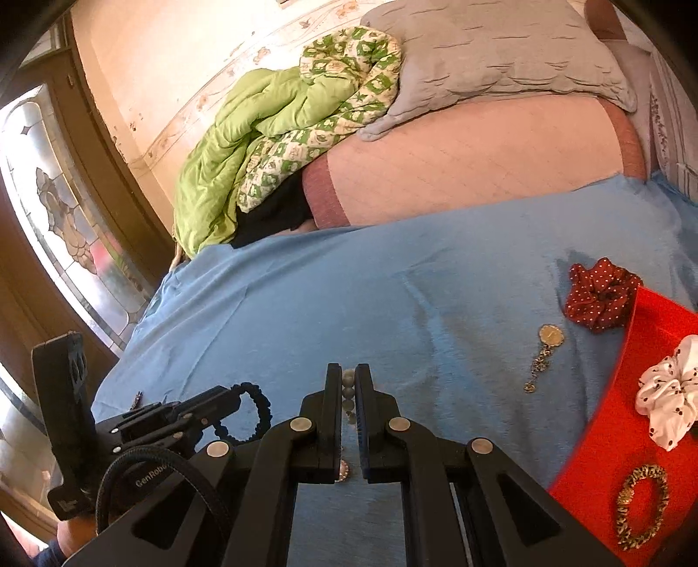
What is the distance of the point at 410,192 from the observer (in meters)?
0.46

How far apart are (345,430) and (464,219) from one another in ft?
1.18

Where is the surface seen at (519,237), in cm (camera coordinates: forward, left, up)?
(29.9, -23.9, 8.5)

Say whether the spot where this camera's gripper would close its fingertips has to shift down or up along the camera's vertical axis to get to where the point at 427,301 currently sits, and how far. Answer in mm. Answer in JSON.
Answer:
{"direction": "up", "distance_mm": 34}

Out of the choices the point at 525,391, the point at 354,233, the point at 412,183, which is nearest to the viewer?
the point at 525,391

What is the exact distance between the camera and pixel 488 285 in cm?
26.4

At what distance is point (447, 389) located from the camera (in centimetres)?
20.0

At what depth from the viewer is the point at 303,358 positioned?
300 millimetres

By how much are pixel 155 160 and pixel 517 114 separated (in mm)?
1342

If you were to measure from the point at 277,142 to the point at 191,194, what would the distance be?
0.976ft

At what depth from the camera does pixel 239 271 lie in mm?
544

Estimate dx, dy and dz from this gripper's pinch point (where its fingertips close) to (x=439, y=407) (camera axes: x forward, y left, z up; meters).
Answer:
(0.063, -0.076, -0.051)

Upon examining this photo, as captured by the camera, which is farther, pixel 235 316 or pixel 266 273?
pixel 266 273

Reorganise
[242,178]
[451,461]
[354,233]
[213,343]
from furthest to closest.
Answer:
[242,178] → [354,233] → [213,343] → [451,461]

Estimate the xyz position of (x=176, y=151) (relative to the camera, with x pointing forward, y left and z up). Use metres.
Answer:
(0.825, 0.696, 0.619)

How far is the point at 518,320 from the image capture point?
0.21 meters

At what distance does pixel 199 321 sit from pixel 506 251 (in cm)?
53.3

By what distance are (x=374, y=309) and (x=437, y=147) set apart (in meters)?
0.33

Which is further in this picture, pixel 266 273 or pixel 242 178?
pixel 242 178

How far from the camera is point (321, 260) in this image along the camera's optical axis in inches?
18.59

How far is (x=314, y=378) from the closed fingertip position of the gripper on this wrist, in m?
0.15

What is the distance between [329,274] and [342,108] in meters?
0.34

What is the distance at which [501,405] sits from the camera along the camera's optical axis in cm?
16.8

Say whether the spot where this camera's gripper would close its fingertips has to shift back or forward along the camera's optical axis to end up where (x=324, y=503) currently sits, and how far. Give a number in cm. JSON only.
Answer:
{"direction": "forward", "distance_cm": 3.3}

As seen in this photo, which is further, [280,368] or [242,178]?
[242,178]

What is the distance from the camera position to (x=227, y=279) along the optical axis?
21.18 inches

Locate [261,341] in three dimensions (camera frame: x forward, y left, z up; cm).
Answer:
(35.4, 11.3, -5.9)
